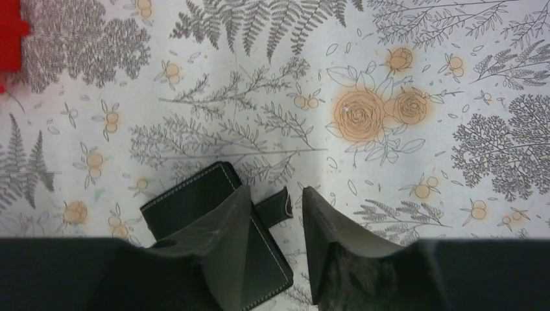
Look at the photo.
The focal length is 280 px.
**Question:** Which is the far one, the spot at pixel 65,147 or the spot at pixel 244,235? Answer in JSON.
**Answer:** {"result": "spot at pixel 65,147"}

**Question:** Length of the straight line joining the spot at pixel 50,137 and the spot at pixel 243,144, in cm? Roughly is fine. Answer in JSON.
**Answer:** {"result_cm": 16}

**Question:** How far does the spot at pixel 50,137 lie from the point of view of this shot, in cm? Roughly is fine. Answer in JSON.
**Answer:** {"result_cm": 22}

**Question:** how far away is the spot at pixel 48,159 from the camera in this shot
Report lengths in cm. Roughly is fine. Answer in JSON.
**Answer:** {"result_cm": 22}

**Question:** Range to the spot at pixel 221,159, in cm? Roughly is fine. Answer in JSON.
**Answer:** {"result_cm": 22}

